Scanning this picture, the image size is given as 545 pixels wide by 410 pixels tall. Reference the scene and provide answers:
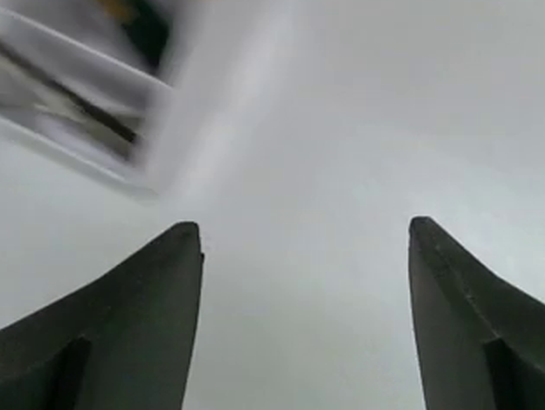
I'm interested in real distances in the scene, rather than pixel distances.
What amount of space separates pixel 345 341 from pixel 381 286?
3.6cm

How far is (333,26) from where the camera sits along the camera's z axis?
38.6 centimetres

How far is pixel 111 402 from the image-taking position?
0.09 meters

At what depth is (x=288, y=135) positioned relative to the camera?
0.39m

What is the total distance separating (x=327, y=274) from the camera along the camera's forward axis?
37.8cm

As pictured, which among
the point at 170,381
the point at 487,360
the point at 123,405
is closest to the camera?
the point at 487,360

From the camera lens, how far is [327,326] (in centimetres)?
37.7

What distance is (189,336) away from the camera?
138mm

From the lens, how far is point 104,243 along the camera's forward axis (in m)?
0.39

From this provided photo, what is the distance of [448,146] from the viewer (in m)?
0.37

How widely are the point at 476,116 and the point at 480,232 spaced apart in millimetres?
65

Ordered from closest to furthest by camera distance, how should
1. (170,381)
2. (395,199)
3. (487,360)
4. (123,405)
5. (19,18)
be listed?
(487,360) → (123,405) → (170,381) → (395,199) → (19,18)

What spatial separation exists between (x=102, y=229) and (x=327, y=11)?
178 millimetres

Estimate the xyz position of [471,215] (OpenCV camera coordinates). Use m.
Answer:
(0.110, 0.006, 0.371)

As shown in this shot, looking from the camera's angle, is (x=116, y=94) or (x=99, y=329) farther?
(x=116, y=94)

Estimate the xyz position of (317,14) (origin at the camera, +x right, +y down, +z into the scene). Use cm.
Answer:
(2.6, -11.0, 38.8)

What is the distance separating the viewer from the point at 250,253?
15.12 inches

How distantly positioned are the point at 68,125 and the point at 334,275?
0.571 ft

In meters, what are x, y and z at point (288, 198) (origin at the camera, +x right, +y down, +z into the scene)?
(0.009, -0.004, 0.383)

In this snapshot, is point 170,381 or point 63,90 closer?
point 170,381

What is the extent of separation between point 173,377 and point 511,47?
1.036 ft

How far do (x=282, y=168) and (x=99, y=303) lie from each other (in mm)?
288
